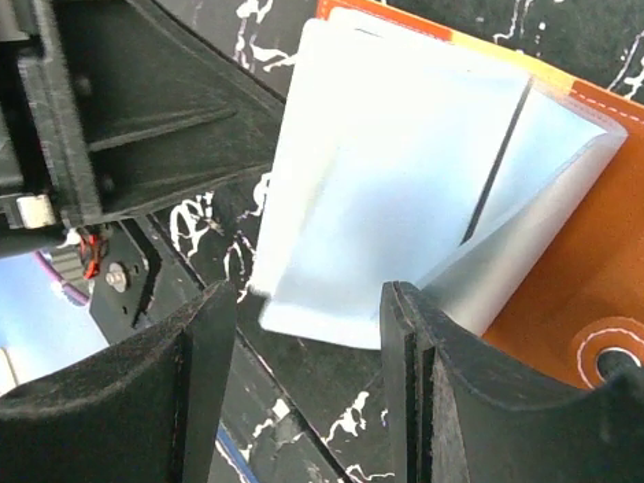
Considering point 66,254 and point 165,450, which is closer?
point 165,450

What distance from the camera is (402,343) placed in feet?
0.379

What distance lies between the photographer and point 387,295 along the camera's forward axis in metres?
0.140

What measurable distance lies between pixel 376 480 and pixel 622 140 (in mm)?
173

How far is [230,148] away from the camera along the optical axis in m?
0.180

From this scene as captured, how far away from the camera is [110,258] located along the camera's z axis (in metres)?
0.364

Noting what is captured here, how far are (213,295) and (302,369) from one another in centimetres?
13.4

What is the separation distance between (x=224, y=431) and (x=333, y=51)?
0.244 meters

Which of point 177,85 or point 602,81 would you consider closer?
point 602,81

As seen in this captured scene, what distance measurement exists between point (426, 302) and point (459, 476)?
0.055 metres

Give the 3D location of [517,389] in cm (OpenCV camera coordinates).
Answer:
(2.6, 2.0, 7.1)

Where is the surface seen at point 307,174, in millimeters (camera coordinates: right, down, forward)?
(-4, -20, 159)

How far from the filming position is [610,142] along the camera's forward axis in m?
0.130

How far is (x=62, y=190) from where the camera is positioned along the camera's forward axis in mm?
149

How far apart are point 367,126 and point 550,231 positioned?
5.8 cm

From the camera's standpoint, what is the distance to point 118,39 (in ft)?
0.489

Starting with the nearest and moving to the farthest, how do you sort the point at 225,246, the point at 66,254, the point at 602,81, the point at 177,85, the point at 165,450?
the point at 165,450
the point at 602,81
the point at 177,85
the point at 225,246
the point at 66,254

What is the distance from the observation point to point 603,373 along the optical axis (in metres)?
0.147

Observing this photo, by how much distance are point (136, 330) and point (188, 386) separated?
0.935ft

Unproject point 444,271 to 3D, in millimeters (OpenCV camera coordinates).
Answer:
(36, 9, 159)

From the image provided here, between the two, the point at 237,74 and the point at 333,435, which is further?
the point at 333,435

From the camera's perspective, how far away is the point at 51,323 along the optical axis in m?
0.481

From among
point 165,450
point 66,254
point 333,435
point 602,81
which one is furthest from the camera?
point 66,254
